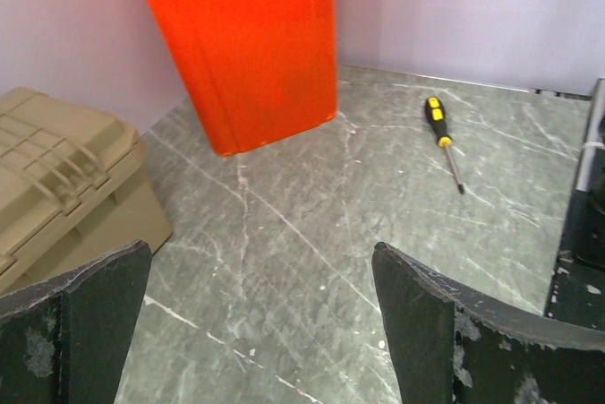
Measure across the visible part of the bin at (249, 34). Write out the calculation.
Actual size ≈ 24.5 cm
Opposite edges: (178, 70), (336, 70)
Size in pixels = 336 - 178 = 158 px
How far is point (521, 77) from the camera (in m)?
0.691
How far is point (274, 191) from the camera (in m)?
0.596
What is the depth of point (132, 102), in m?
0.735
